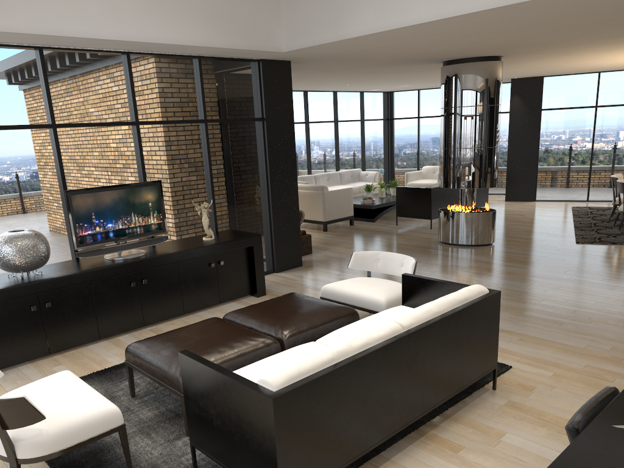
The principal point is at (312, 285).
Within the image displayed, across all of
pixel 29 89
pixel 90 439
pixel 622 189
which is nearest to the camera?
pixel 90 439

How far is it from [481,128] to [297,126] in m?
5.60

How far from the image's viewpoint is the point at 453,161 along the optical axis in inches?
321

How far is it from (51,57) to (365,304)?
3.78 metres

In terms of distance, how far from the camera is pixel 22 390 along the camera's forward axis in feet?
10.6

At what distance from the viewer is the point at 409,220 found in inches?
428

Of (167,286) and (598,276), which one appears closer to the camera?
(167,286)

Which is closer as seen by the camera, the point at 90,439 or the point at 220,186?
the point at 90,439

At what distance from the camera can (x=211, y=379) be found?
8.95 feet

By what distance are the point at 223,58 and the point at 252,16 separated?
694mm

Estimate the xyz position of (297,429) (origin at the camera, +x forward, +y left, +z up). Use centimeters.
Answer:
(250, 7, -67)

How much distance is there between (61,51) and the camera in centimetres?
516

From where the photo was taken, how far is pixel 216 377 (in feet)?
8.81

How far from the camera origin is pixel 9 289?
4474 millimetres

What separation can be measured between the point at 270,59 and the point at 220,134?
1.17 m

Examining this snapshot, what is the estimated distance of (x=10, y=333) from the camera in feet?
15.1

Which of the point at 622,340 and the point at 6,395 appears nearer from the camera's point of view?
the point at 6,395

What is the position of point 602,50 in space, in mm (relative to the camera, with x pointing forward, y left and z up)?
(7578, -4090, 3314)

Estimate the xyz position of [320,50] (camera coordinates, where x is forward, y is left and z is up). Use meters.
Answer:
(6.16, -0.09, 2.69)

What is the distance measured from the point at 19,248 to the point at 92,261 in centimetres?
76

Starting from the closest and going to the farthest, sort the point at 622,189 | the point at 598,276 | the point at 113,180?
1. the point at 113,180
2. the point at 598,276
3. the point at 622,189

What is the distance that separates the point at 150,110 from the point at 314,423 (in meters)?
4.53

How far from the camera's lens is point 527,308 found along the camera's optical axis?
18.1 feet
